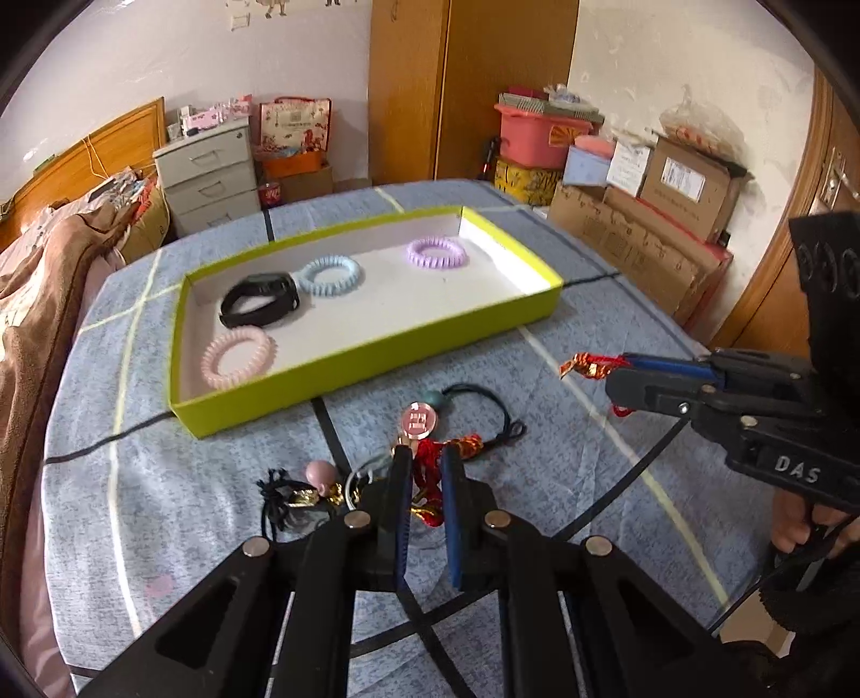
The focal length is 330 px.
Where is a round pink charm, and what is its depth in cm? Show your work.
Location: (419, 420)
Opposite edges: (406, 435), (430, 406)
Span in pixels = √((430 - 406)² + (435 - 406)²) = 38 px
Physical span ≈ 2.0 cm
Depth = focal length · physical span / span in pixels = 330 · 2.0 / 38 = 17.4 cm
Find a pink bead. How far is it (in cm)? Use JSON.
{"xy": [321, 473], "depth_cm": 15.2}
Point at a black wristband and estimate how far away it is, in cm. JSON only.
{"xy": [279, 286], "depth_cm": 24.0}
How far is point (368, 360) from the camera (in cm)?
18.8
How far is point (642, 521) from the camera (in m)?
0.146
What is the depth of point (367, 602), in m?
0.118
